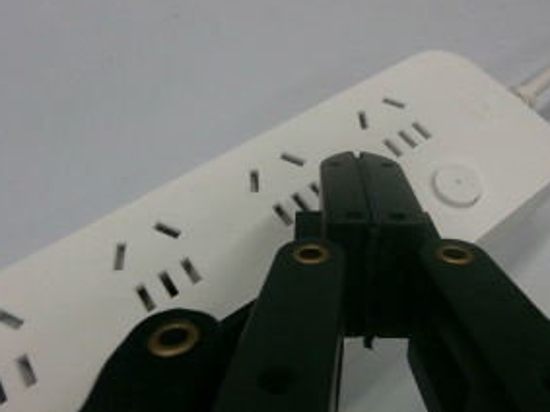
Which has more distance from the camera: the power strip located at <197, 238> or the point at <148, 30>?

The more distant is the point at <148, 30>.

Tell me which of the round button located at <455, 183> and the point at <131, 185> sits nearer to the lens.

That's the round button located at <455, 183>.

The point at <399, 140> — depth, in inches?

Its depth is about 5.3 inches.

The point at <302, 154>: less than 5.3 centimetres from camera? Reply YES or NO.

NO.

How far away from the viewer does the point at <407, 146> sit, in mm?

About 133 millimetres from the camera.

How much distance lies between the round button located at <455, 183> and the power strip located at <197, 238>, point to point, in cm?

7.8 centimetres or so.

